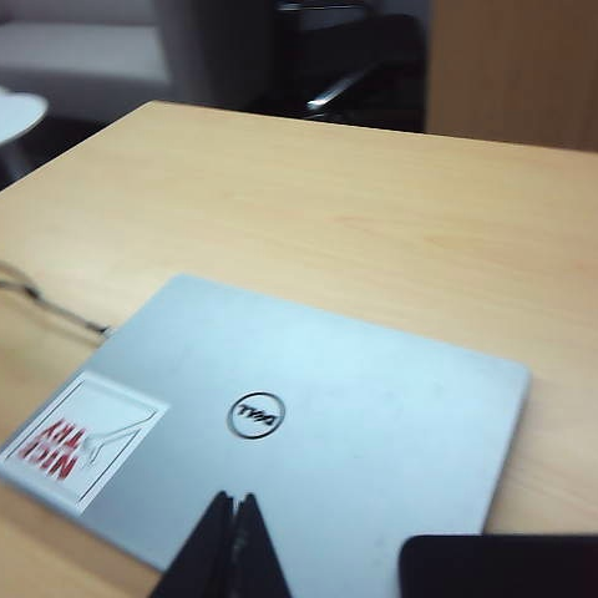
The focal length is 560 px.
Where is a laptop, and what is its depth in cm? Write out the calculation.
Location: (365, 432)
Opposite edges: (57, 391), (488, 505)
Size in the image = sqrt((488 - 57)^2 + (505 - 391)^2) = 446 px
Actual size: about 32.1 cm
Depth = focal length * actual size / size in the image = 560 * 32.1 / 446 = 40.3 cm
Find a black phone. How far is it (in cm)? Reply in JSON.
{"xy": [440, 566], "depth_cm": 29.7}
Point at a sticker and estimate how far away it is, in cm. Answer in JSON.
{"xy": [69, 451], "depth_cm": 39.9}
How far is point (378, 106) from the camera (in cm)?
209.3
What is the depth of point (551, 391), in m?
0.41
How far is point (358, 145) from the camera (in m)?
0.74
